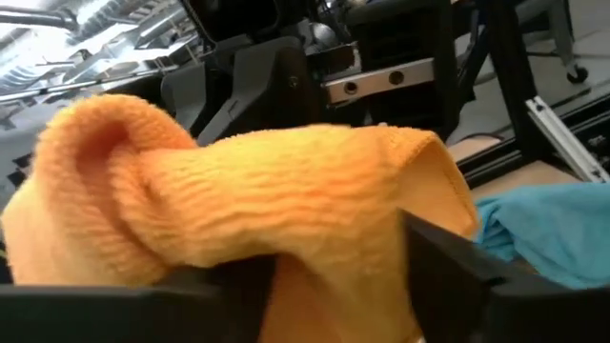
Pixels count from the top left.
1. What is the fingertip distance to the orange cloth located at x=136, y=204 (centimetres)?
About 6.4 cm.
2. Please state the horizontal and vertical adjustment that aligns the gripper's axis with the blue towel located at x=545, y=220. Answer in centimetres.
Right by 24.4 cm, down by 10.2 cm.
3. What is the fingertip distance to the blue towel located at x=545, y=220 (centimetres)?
About 32.8 cm.
